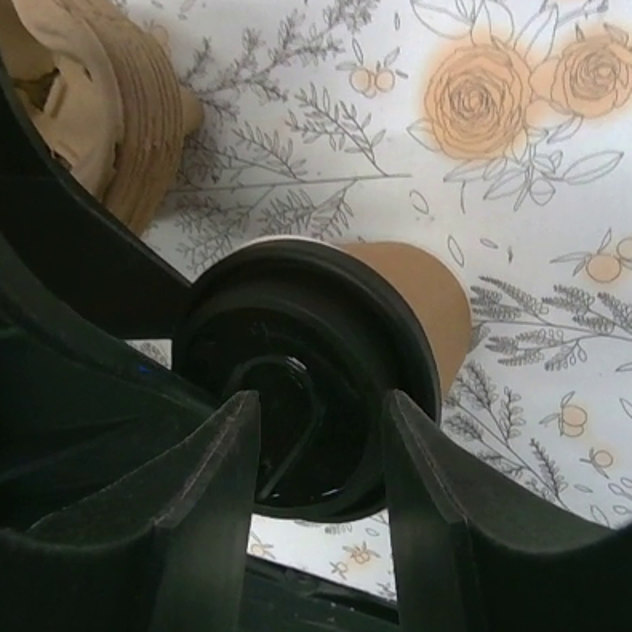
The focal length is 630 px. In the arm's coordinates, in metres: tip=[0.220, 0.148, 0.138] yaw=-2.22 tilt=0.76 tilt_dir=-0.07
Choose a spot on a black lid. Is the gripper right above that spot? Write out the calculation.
Black lid: at (290, 322)
Where the gripper would land: (357, 379)
Offset right in the picture ≈ -0.019 m
Offset up in the picture ≈ 0.014 m
Picture right, in the arm's axes = (cos(yaw), sin(yaw)) = (cos(-2.22), sin(-2.22)) = (-0.605, -0.797)
Picture up, in the arm's axes = (-sin(yaw), cos(yaw)) = (0.797, -0.605)
Move = offset right × picture right + offset up × picture up = -0.019 × (-0.605, -0.797) + 0.014 × (0.797, -0.605) = (0.023, 0.007) m
New position = tip + move = (0.220, 0.148) + (0.023, 0.007) = (0.243, 0.155) m
Length of the move = √(0.023² + 0.007²) = 0.024 m
Lined up (within 0.02 m)? 0.024 ≥ 0.02, so no
